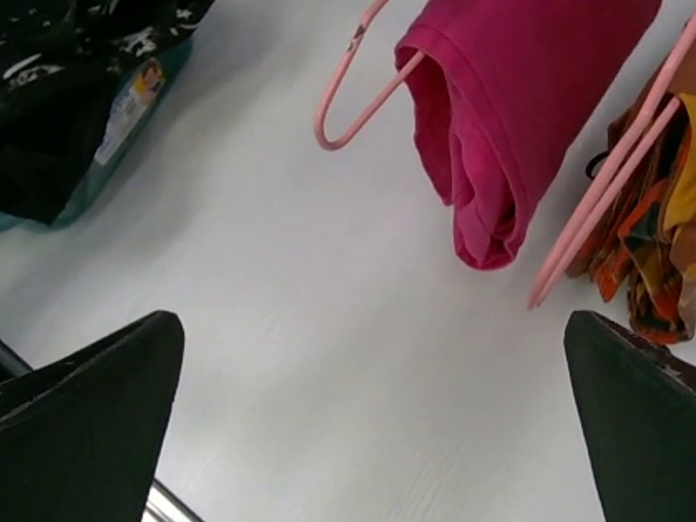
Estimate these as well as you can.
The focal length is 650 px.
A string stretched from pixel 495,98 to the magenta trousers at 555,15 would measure 64 mm.
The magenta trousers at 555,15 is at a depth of 338 mm.
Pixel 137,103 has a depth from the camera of 714 mm.
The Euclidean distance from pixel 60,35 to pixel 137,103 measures 115 mm.
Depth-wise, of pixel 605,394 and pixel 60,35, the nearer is pixel 605,394.
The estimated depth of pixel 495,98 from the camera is 322 mm.
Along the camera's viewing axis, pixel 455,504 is 515 mm out.
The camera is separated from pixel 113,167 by 733 mm.
